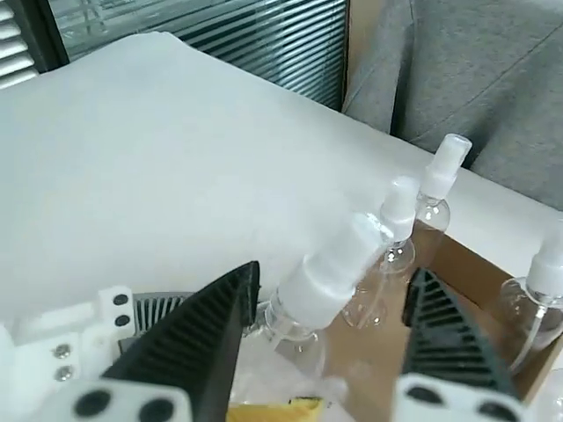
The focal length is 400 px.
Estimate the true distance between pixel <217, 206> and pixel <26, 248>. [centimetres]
It's about 18.5 centimetres.
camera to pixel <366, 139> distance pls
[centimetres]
54.6 centimetres or so.
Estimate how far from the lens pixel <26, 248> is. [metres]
0.379 metres.
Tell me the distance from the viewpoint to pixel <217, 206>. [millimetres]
Looks like 438 millimetres.
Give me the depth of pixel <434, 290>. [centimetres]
I'd estimate 11.0 centimetres.
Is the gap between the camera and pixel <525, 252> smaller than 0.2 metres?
no
